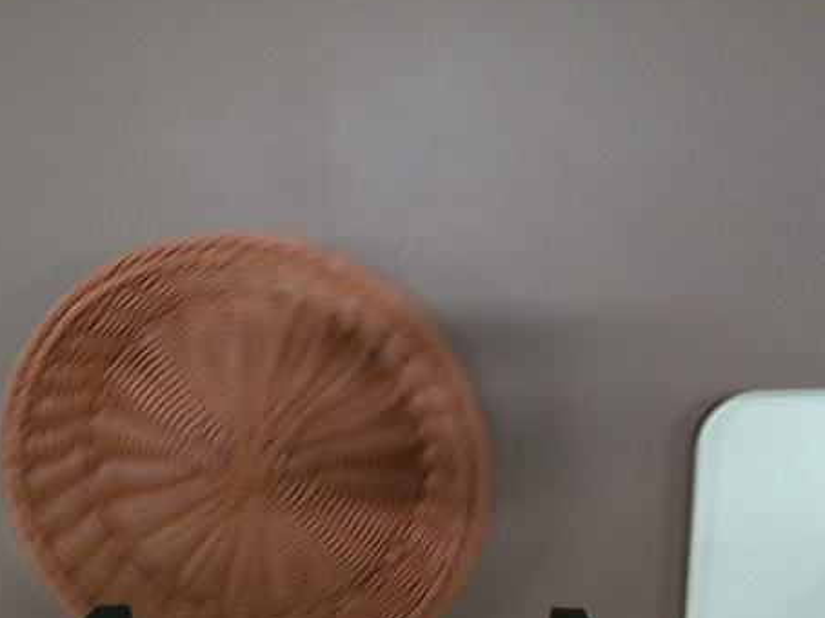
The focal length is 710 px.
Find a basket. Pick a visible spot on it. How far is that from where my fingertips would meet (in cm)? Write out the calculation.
Where the fingertips would meet: at (347, 617), depth ~ 16.3 cm
Basket: at (246, 464), depth ~ 46.8 cm
Ahead = object depth - fingertip depth = 46.8 - 16.3 = 30.5 cm
Right of the fingertips ~ -9.0 cm
Down from the fingertips ~ -0.4 cm
Total distance = sqrt(ahead**2 + right**2 + down**2) = sqrt(30.5**2 + (-9.0)**2 + (-0.4)**2) = 31.8 cm
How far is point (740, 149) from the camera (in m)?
0.422
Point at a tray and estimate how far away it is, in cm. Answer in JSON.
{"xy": [795, 564], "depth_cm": 47.9}
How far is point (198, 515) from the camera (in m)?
0.477
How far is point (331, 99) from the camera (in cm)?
42.1
